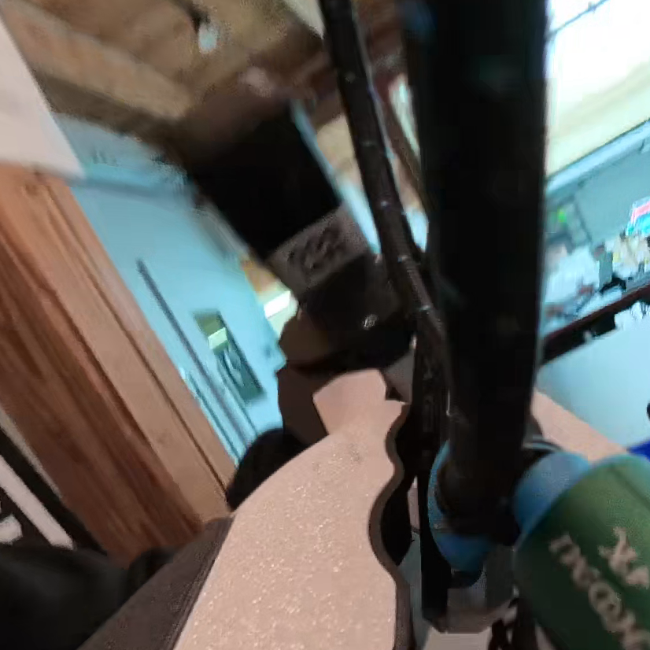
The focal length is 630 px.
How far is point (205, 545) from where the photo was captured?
3.55 inches

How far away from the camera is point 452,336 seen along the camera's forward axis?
62mm

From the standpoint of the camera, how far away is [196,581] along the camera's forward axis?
0.275ft

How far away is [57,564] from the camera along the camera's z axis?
1.525 feet

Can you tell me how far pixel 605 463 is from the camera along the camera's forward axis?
0.072m

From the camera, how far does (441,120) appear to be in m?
0.050

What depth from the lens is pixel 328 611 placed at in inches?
2.95
